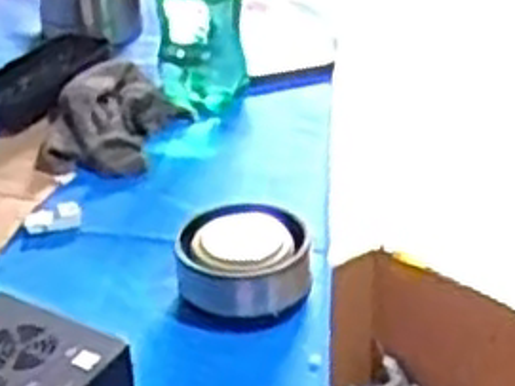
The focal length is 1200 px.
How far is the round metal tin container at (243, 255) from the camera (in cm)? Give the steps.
Endpoints: (175, 262), (311, 262)
Actual size: about 6.9 cm
Size in the image = 311 - 175 = 136 px
Distance = focal length * actual size / size in the image = 1200 * 6.9 / 136 = 60.9 cm
